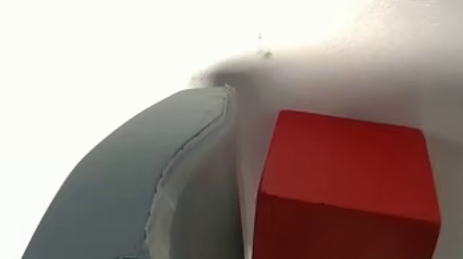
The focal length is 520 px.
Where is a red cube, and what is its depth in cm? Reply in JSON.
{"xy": [347, 218], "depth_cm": 11.4}
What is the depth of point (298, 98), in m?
0.14
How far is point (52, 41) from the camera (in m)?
0.15
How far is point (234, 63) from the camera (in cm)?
14.3
